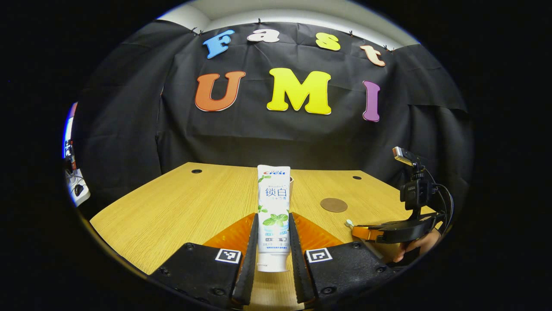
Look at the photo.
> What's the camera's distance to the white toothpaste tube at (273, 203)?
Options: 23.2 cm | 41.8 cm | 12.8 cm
12.8 cm
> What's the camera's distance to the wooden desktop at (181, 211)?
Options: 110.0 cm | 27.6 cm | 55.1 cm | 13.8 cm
27.6 cm
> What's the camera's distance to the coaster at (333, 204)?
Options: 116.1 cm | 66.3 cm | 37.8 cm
37.8 cm
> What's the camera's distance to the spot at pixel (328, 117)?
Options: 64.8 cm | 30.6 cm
64.8 cm
